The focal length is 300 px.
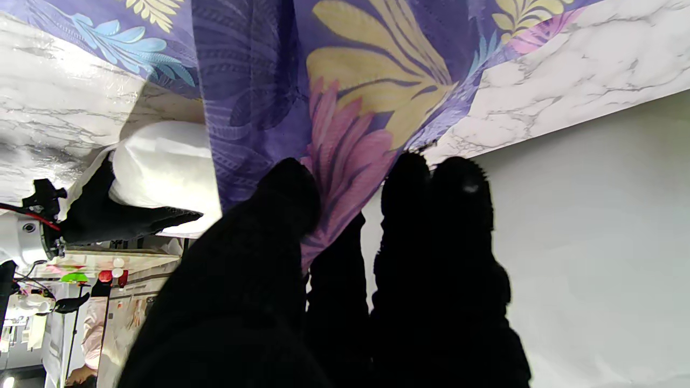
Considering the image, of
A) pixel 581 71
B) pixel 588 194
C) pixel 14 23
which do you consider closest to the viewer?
pixel 14 23

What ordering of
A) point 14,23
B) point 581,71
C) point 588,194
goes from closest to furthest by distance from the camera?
point 14,23, point 581,71, point 588,194

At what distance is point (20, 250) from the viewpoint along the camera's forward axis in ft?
1.217

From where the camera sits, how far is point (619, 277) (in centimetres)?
40.7

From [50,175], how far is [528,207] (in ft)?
2.578

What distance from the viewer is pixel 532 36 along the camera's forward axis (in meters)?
0.246

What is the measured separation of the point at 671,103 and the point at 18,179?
39.58 inches

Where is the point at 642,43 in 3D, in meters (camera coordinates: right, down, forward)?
(0.286, -0.153, 0.271)

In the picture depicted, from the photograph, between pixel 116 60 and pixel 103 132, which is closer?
pixel 116 60

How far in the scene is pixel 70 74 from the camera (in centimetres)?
27.6

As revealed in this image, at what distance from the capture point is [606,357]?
42.1 cm

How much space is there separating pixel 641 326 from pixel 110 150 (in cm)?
78.2

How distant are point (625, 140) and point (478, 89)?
0.257 meters

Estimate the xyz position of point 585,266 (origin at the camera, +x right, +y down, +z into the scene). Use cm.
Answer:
(35.8, 8.7, 42.4)

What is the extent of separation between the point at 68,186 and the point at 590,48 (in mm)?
784

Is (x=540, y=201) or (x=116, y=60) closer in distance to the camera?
(x=116, y=60)

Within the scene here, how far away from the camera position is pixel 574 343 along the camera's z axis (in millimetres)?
435

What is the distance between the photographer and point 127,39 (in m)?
0.238

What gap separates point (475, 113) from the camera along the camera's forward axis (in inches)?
14.81

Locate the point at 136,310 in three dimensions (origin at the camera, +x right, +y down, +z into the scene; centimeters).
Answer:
(-138.5, 71.0, 199.9)

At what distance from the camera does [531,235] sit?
0.457m

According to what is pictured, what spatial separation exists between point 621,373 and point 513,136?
37.6 centimetres

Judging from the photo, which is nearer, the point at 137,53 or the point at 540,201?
the point at 137,53
